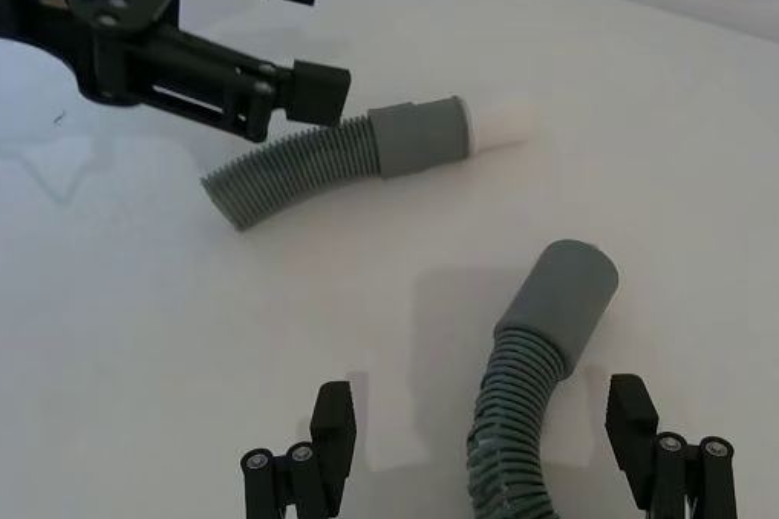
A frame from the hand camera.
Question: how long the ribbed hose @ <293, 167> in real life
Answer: 6.8 cm

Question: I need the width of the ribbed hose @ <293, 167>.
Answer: 2.3 cm

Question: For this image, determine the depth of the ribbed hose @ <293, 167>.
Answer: 24.1 cm

